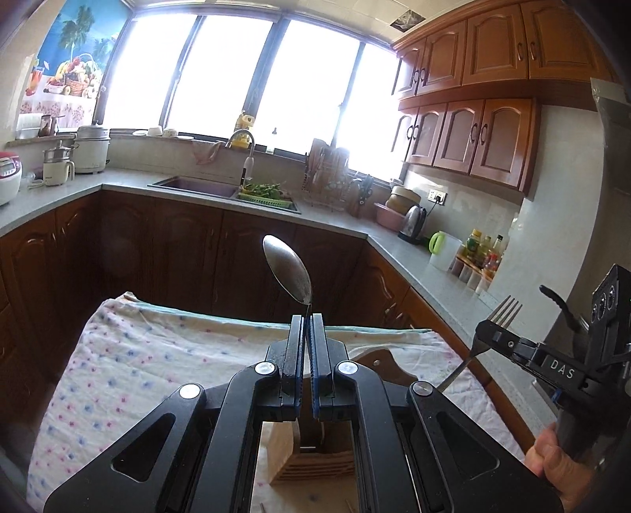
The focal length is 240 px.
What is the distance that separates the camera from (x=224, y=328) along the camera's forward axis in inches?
15.96

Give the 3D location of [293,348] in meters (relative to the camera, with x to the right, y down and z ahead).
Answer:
(-0.004, 0.036, 0.093)

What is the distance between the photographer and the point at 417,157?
1.271 m

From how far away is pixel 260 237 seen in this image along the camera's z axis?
1148 mm

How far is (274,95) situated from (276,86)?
7.9 cm

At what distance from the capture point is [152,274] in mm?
1130

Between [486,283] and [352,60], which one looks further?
[352,60]

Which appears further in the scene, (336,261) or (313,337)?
(336,261)

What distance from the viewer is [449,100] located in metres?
0.937

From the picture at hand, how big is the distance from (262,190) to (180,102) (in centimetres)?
110.3

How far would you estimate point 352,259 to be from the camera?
4.125ft

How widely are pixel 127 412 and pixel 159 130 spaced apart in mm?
1774

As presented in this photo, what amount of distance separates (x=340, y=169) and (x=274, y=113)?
27.02 inches

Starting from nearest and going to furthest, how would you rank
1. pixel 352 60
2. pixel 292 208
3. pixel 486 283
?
1. pixel 486 283
2. pixel 292 208
3. pixel 352 60

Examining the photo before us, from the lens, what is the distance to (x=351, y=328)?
1.677 feet

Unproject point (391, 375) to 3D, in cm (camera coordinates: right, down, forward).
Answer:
(8.4, 11.2, 20.4)

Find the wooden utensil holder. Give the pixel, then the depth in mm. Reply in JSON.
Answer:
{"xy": [312, 462], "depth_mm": 150}

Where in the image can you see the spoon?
(288, 268)

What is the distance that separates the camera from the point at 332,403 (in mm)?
67
